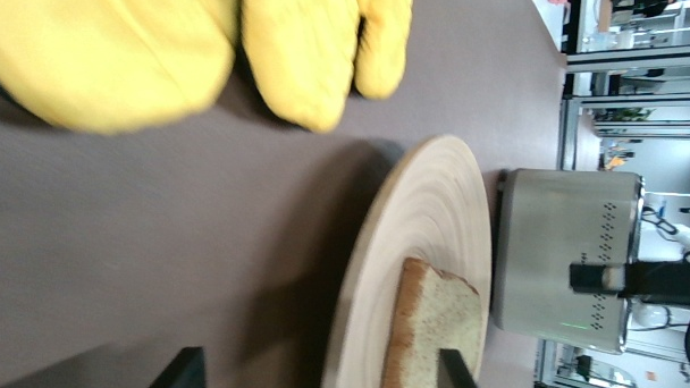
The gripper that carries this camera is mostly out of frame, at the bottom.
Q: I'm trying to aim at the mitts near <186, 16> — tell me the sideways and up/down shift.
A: Left by 4.3 cm, up by 12.8 cm.
